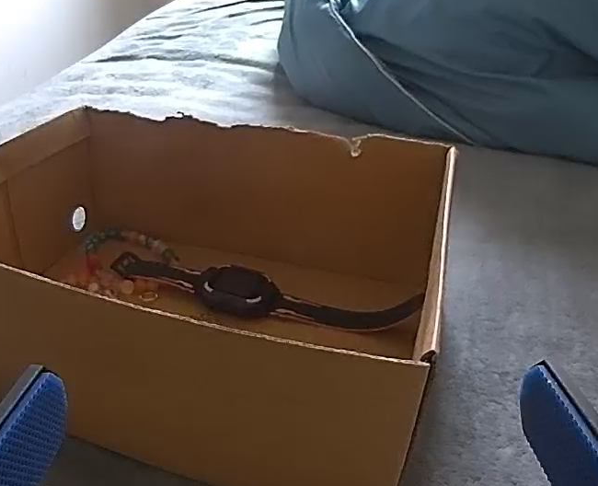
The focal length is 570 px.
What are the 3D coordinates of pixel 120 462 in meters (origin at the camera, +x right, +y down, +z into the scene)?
(-0.091, 0.113, 0.264)

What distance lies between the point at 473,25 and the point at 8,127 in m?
0.600

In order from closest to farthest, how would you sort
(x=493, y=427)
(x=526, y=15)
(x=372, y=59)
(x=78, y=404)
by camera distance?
(x=78, y=404) < (x=493, y=427) < (x=526, y=15) < (x=372, y=59)

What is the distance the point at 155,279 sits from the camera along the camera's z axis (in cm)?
39.9

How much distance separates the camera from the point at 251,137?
0.397m

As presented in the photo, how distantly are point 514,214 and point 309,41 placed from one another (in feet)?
1.229

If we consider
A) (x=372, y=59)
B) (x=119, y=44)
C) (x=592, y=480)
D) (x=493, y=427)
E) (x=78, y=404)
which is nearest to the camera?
(x=592, y=480)

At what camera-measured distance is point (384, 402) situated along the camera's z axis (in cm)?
19.5

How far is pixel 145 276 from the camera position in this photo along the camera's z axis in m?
0.400

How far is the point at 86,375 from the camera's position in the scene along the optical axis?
0.238 meters

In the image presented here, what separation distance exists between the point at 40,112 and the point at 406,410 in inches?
27.32

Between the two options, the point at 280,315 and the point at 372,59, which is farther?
the point at 372,59

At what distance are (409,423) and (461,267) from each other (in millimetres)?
254

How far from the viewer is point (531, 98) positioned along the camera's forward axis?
1.918 ft

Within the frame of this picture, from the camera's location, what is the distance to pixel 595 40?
0.531m

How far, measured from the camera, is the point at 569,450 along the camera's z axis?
0.085 m

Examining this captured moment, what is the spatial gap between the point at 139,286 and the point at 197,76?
0.509m

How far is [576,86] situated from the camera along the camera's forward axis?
567 mm

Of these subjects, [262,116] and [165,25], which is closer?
[262,116]

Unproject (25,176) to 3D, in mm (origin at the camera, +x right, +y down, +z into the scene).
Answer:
(-196, -46, 370)

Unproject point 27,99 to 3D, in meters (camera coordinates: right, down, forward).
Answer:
(-0.421, -0.218, 0.783)

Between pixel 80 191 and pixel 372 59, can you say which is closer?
pixel 80 191

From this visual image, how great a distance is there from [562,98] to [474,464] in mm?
459
